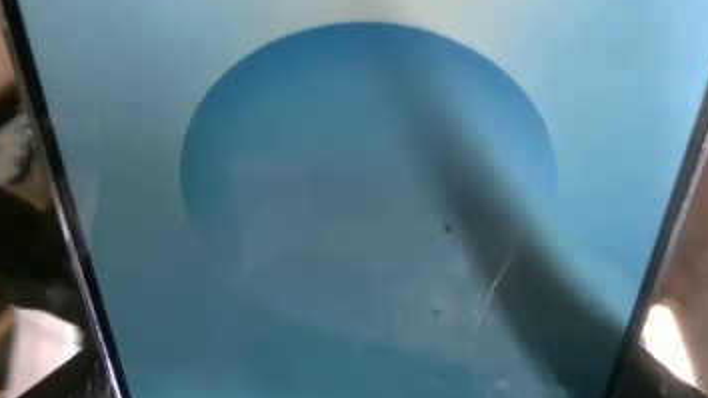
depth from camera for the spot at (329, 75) Approximately 2.8 inches.
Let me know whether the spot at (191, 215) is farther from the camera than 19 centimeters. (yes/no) No.
